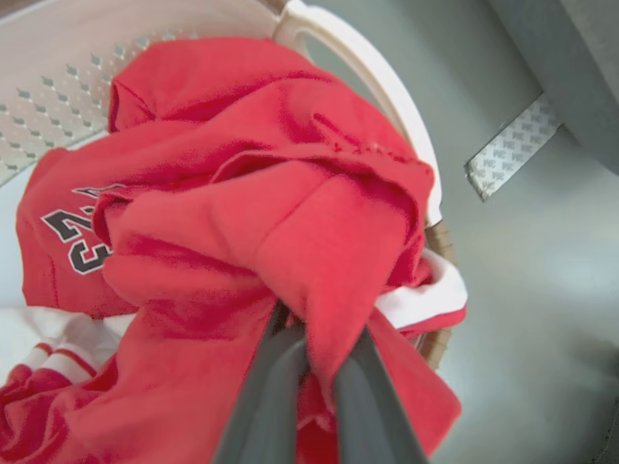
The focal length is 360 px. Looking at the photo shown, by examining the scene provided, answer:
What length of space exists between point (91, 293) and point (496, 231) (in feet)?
1.141

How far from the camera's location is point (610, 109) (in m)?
0.277

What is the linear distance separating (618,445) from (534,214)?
240 mm

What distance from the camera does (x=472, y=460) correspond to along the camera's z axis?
333 millimetres

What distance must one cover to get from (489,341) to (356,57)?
0.310m

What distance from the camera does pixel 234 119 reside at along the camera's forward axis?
0.129 meters

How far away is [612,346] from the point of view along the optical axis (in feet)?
1.252

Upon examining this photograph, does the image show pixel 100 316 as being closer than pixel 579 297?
Yes

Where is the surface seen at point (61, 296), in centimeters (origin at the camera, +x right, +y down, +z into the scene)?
(-13.7, 3.5, 19.4)

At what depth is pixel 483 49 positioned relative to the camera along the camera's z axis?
364mm

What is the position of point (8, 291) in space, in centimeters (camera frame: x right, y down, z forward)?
(-17.9, 3.5, 20.6)

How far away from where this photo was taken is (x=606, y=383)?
1.233 feet

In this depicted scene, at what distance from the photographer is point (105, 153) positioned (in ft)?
0.522

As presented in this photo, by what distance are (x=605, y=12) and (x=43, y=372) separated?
39.8 centimetres

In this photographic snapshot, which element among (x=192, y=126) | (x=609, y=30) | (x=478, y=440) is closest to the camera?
(x=192, y=126)

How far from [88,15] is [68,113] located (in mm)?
65

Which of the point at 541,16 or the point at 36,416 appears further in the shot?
the point at 541,16

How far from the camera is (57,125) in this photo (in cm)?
20.5

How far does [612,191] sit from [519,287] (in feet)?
0.557

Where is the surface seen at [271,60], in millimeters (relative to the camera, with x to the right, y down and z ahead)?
(-15, -70, 148)

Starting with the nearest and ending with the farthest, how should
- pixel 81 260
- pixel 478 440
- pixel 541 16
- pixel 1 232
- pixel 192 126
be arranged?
pixel 192 126 → pixel 81 260 → pixel 1 232 → pixel 541 16 → pixel 478 440

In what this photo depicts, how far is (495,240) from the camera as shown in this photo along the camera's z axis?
35.6 cm

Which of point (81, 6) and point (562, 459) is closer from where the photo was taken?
point (81, 6)
